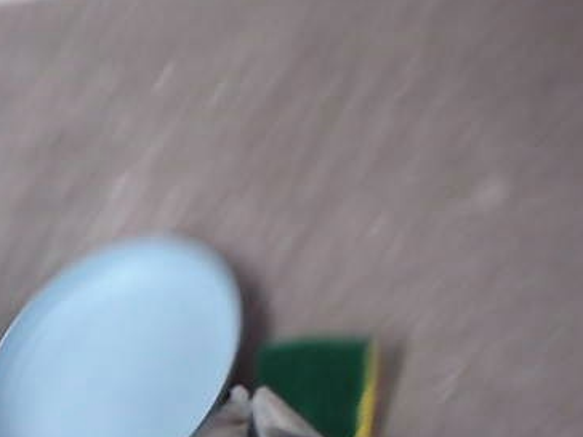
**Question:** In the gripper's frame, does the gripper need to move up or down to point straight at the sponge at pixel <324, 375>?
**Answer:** down

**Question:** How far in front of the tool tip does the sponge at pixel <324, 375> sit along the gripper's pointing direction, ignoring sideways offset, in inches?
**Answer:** 9.1 in

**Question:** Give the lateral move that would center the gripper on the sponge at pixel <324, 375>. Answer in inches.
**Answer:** 1.6 in right

